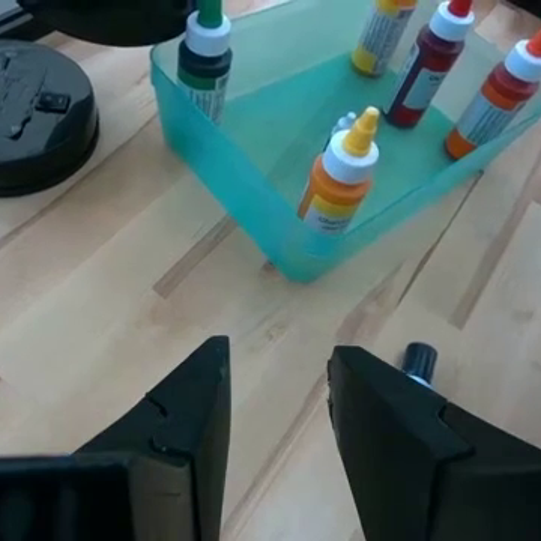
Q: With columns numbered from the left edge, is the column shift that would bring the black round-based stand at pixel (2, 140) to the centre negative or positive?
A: positive
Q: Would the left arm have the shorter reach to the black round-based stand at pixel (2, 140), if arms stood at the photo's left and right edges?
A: yes
